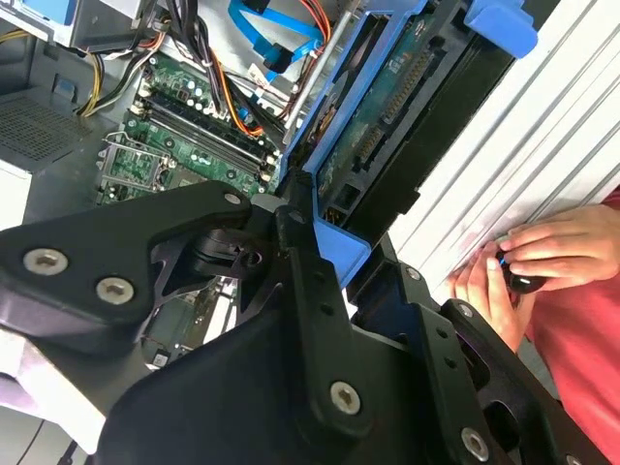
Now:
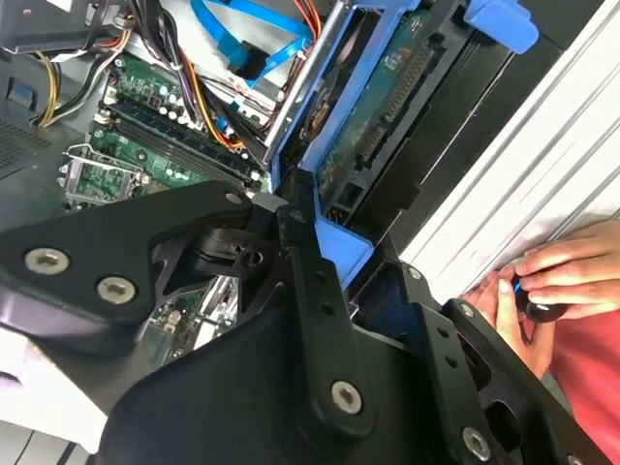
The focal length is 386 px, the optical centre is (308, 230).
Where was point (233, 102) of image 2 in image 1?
[253, 95]
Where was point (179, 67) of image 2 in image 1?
[209, 64]
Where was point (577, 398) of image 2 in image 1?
[559, 369]
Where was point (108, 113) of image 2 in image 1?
[141, 105]
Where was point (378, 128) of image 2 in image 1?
moved
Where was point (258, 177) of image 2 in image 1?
[272, 161]
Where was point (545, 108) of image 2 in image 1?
[524, 101]
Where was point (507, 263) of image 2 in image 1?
[492, 241]
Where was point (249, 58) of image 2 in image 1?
[280, 56]
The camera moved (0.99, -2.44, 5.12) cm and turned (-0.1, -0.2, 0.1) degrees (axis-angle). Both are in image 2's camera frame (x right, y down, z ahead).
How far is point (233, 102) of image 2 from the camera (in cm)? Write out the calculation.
Match in image 1: (253, 95)
Lens distortion: small
Corrected for the turn = (253, 95) rotated by (0.1, 0.2, -0.1) degrees = (254, 94)
Shift in x = 254 - 233 = 21 px
Pixels from centre = 254 - 308 = -54 px
Depth = (focal length * move right - pixels from centre * move ahead) / shift = (386 * 0.99 - (-54) * 5.12) / 21 = (382.14 - (-276.48)) / 21 = 658.62 / 21 = 31.4 cm
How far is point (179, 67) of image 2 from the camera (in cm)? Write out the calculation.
Match in image 1: (209, 64)
Lens distortion: small
Corrected for the turn = (209, 64) rotated by (0.1, 0.2, -0.1) degrees = (210, 64)
Shift in x = 210 - 179 = 31 px
Pixels from centre = 210 - 308 = -98 px
Depth = (focal length * move right - pixels from centre * move ahead) / shift = (386 * 0.99 - (-98) * 5.12) / 31 = (382.14 - (-501.76)) / 31 = 883.9 / 31 = 28.5 cm
